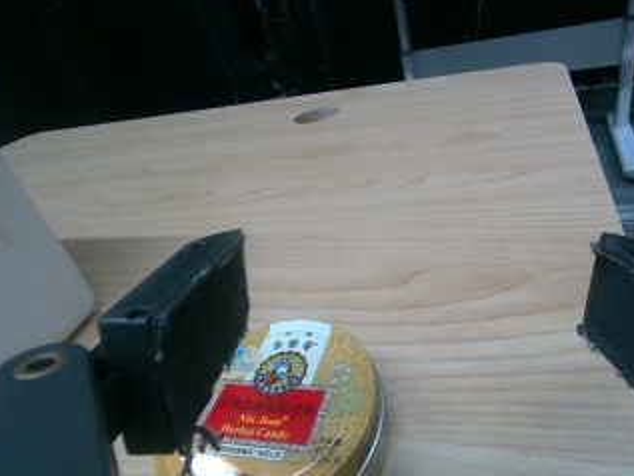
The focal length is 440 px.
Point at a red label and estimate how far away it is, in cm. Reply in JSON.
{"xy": [251, 417], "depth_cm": 13.3}
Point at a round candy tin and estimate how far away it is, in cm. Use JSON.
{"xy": [293, 417], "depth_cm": 13.0}
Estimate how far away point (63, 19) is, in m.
1.53
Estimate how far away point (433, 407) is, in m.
0.15
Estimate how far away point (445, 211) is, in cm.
25.5
